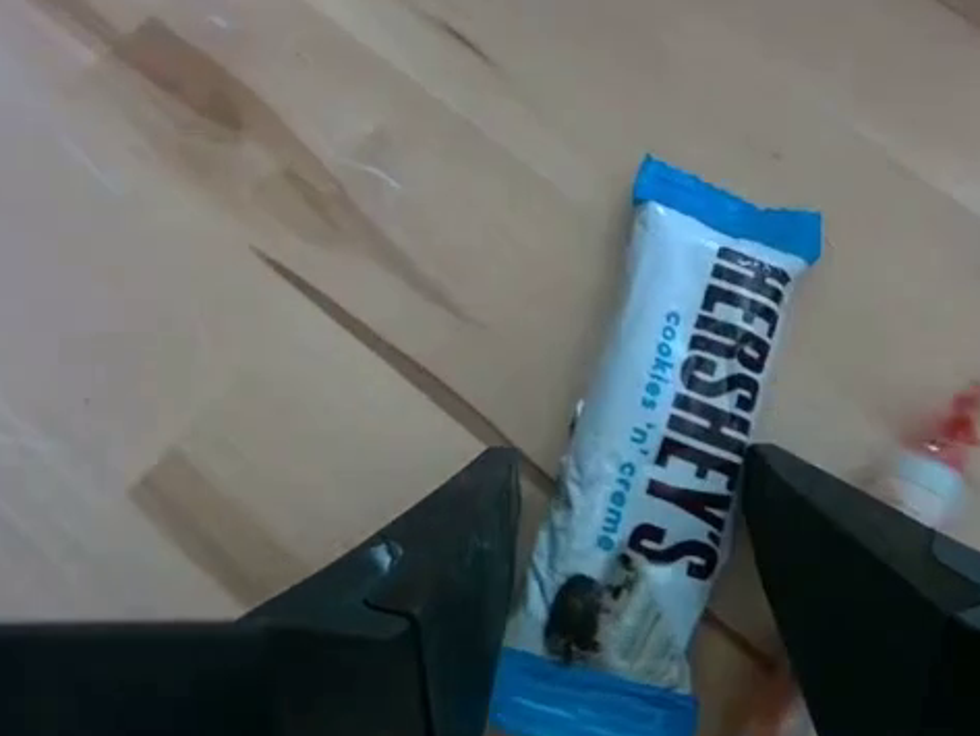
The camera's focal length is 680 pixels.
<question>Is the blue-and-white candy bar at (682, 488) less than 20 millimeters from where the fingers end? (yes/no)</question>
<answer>yes</answer>
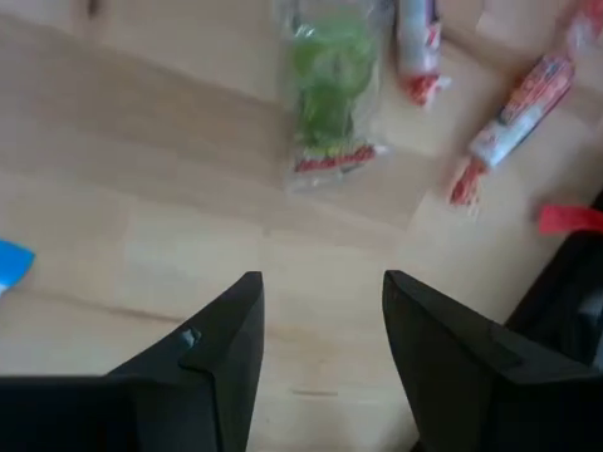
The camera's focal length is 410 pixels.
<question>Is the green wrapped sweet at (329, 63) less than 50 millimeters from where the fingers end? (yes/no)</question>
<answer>no</answer>
